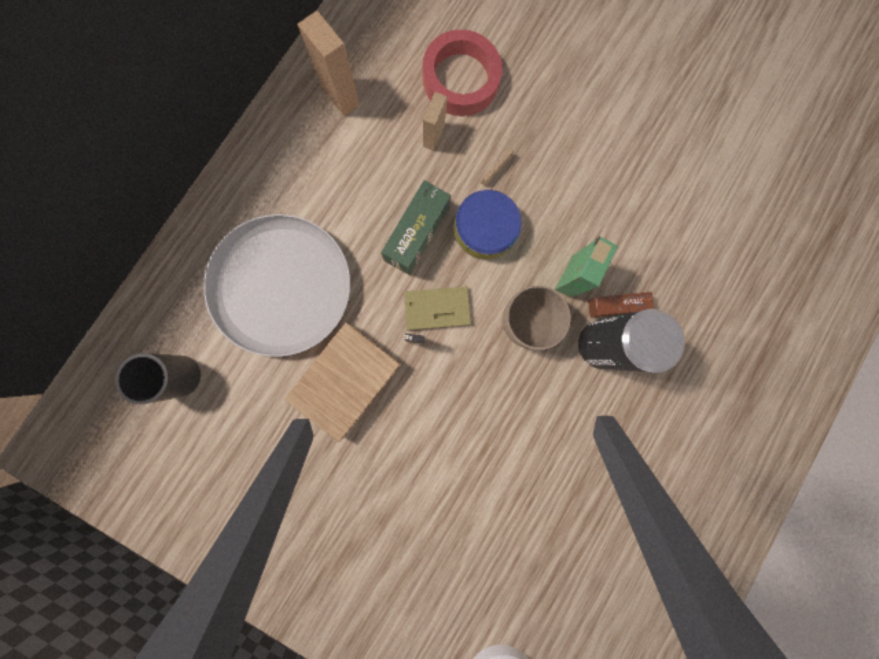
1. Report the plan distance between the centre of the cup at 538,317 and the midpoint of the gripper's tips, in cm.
14.6
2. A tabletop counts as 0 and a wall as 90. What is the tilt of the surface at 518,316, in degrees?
0
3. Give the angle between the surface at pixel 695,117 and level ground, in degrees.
0
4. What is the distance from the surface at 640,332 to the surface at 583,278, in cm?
8.5
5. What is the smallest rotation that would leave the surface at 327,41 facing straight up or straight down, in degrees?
0
